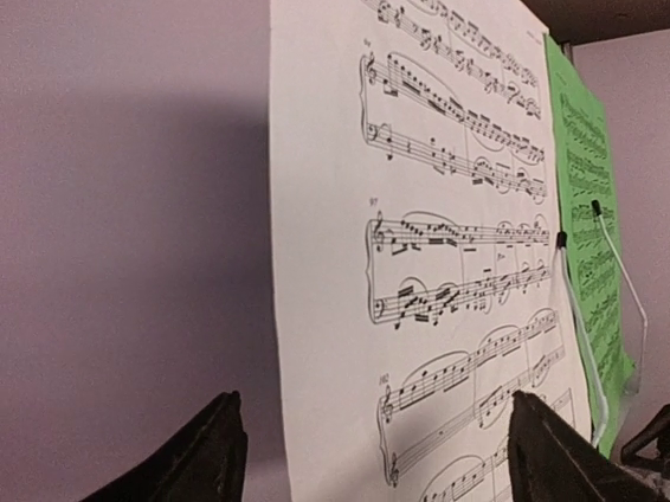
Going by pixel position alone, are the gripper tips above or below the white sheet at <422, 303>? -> Below
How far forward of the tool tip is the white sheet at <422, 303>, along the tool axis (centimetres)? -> 3.0 centimetres
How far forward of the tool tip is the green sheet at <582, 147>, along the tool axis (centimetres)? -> 21.4 centimetres
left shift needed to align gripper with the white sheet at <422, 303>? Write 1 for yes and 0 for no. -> 0
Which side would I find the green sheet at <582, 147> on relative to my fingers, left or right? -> Right
